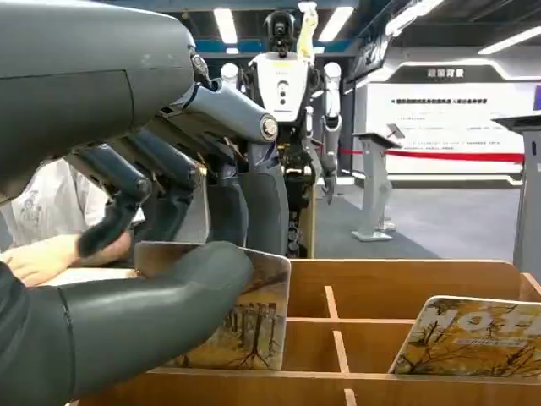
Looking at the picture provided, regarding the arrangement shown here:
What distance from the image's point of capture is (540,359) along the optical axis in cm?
13.7

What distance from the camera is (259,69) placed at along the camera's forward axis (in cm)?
202.2

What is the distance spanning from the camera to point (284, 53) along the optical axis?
82.25 inches

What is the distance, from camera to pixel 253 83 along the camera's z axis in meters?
2.068

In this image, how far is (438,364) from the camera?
142 millimetres

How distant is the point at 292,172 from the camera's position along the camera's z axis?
2.161m

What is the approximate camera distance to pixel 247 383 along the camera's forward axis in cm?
14.0
